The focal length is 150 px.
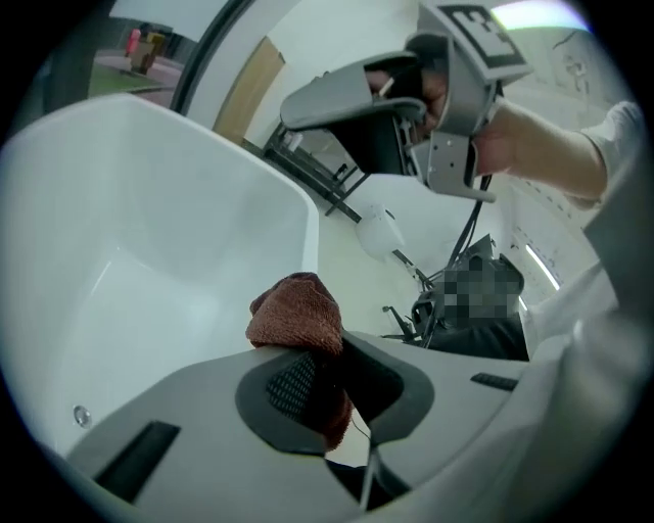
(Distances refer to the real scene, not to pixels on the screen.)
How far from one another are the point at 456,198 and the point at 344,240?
6.622ft

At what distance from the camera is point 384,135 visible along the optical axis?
0.350 ft

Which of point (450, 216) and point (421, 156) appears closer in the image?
point (421, 156)

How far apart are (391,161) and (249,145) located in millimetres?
1845

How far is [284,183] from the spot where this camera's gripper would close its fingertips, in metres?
0.369

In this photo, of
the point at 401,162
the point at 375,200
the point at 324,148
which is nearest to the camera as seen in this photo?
the point at 401,162

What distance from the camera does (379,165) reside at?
13.0cm

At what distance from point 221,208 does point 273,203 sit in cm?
14.6

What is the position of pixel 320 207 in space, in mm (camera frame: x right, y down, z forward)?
(-111, -626, 1744)

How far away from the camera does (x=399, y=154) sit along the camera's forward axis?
0.115m

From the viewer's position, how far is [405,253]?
271.0 centimetres

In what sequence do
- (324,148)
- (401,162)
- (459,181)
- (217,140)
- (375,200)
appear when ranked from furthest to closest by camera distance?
(375,200) → (324,148) → (217,140) → (401,162) → (459,181)

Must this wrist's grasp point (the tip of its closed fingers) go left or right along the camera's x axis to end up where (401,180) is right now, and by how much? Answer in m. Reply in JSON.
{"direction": "right", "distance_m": 0.941}

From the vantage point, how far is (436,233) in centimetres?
241.6

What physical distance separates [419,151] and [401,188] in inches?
87.37

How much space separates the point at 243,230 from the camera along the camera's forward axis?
404mm

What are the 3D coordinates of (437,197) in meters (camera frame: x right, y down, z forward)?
(1.643, -0.971, 1.970)

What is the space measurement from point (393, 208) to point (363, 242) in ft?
2.491

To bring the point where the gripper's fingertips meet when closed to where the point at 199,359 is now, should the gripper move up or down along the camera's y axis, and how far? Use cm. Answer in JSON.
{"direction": "down", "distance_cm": 25.5}

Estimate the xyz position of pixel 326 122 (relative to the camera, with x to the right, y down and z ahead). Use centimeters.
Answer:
(-0.3, -10.8, 9.5)

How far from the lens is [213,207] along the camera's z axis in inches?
13.51

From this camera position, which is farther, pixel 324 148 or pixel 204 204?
pixel 324 148

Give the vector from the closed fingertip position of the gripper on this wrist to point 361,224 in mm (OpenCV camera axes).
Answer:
(415, -554, 1915)

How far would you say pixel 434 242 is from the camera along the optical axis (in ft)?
8.353

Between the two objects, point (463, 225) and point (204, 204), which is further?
point (463, 225)

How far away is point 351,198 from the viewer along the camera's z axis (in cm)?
197.1

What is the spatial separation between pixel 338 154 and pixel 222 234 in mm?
1625
